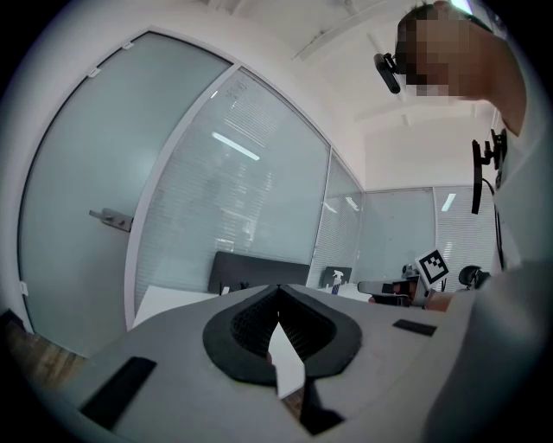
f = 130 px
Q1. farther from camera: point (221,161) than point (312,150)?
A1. no

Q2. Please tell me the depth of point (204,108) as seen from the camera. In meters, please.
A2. 0.585

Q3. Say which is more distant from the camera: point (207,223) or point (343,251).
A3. point (343,251)

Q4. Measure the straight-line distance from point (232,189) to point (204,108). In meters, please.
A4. 0.555

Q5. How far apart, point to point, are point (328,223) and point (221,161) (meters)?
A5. 1.160

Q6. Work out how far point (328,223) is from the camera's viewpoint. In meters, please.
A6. 1.347

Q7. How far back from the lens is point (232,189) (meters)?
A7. 0.732

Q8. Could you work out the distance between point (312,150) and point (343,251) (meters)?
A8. 1.300

